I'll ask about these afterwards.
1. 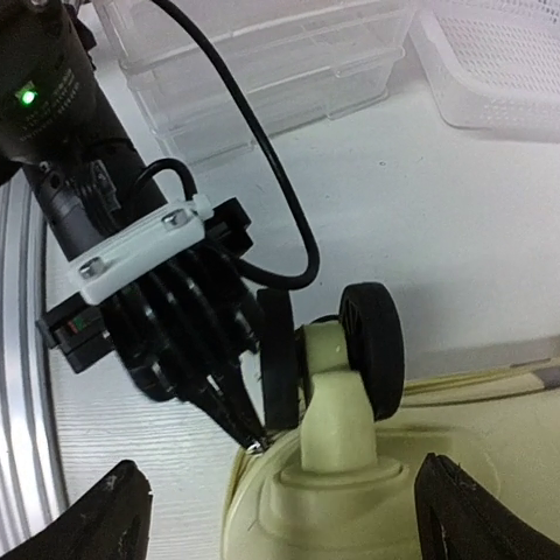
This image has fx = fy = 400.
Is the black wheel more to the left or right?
right

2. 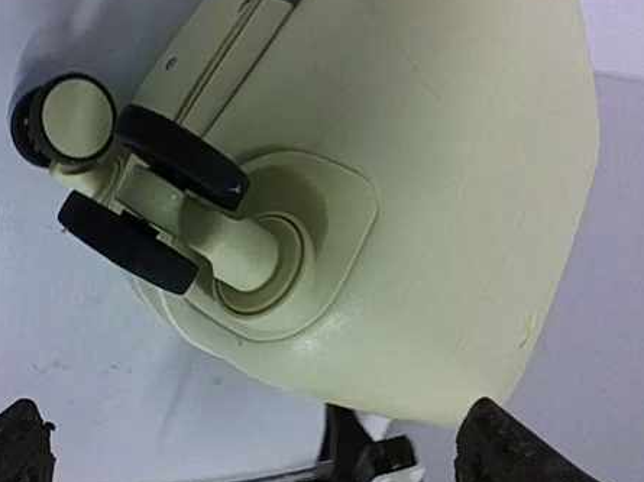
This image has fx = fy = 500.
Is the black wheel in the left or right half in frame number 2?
left

